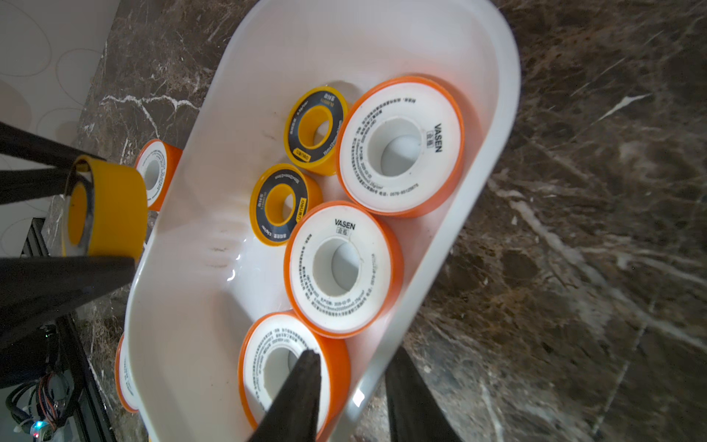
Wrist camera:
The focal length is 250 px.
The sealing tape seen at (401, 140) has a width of 0.072 meters.
